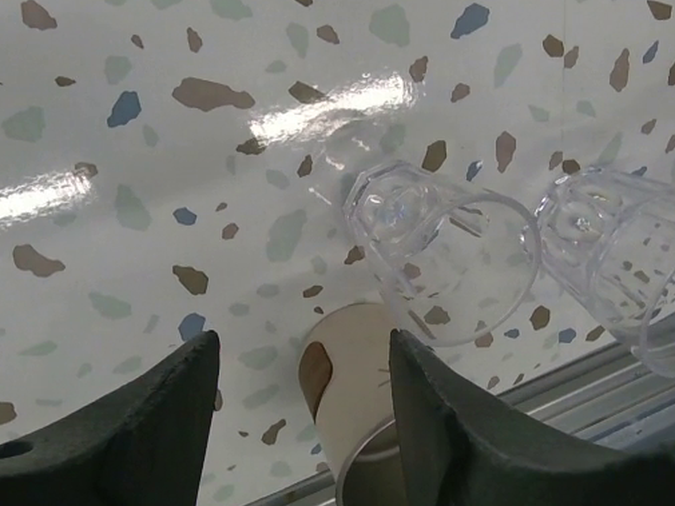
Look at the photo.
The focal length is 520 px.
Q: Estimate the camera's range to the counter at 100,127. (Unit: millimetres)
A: 195
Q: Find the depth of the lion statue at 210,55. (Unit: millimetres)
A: Not visible
